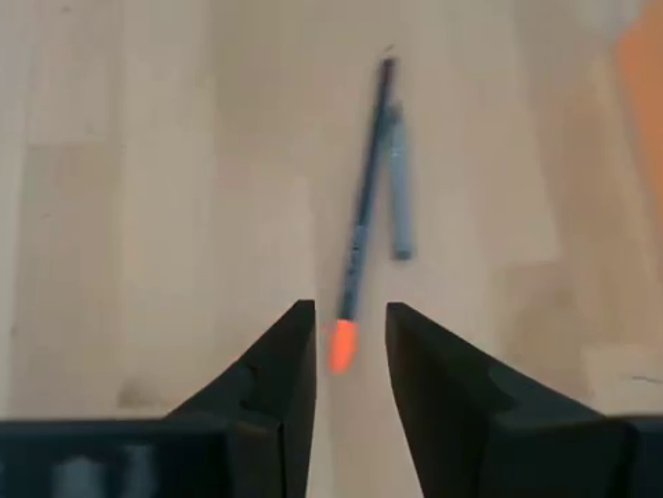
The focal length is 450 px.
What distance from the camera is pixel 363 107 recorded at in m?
0.253

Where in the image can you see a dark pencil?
(365, 208)

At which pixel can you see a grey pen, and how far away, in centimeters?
[399, 187], 24.2 centimeters

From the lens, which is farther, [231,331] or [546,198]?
[546,198]

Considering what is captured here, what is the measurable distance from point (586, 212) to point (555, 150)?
0.040m

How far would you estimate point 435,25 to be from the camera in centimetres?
27.5

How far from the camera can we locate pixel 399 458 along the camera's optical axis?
8.40 inches

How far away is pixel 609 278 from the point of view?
25.5 cm

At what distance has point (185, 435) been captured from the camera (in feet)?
0.110

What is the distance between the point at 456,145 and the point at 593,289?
11.0 cm

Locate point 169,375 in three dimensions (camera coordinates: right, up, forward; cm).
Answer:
(-7.6, -5.9, 20.4)

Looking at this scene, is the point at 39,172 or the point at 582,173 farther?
the point at 582,173

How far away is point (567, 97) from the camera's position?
0.914ft

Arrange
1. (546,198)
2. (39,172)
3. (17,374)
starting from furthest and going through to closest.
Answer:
(546,198), (39,172), (17,374)

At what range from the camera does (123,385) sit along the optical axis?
199 millimetres

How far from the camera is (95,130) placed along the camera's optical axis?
22.4 cm

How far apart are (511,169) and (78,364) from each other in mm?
248

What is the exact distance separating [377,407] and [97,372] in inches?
5.21

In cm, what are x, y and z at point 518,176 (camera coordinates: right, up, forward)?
(10.7, 4.2, 26.0)
